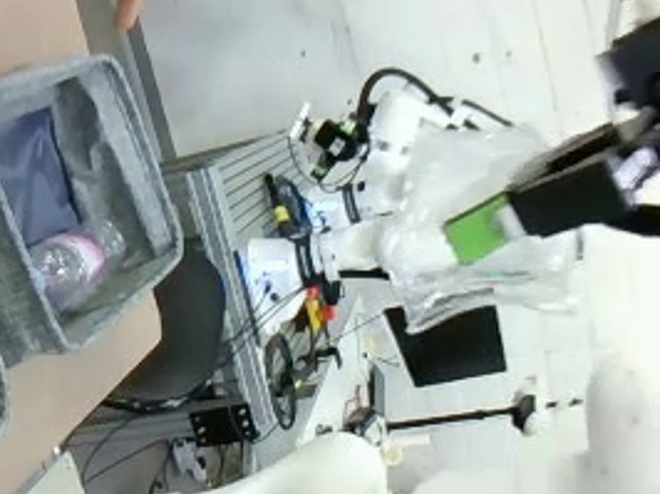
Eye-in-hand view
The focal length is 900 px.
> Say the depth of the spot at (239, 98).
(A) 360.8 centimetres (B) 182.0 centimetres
A
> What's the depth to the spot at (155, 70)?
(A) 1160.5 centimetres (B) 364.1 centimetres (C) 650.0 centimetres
B
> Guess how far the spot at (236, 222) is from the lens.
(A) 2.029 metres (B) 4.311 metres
A
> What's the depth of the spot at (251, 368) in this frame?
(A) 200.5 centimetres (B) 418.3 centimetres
A
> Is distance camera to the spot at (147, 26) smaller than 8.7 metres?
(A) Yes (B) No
A
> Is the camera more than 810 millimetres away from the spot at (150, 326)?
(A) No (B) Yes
B
